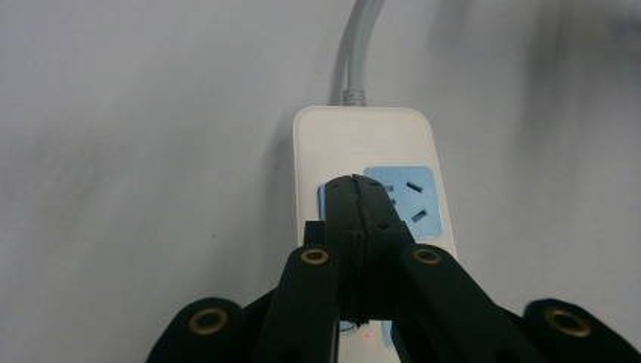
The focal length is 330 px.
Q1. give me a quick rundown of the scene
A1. A white power strip with light blue socket panels lies on a plain pale surface, with its grey cable running off the top of the view. A black gripper with brass-coloured rings reaches in from the bottom and covers part of the strip.

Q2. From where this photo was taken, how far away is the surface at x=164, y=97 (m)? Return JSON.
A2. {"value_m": 0.183}

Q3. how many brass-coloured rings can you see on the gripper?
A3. There are four brass-coloured rings visible on the gripper.

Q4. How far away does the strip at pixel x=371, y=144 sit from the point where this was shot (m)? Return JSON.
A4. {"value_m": 0.157}

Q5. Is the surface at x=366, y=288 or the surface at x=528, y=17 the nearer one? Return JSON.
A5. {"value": "surface at x=366, y=288"}

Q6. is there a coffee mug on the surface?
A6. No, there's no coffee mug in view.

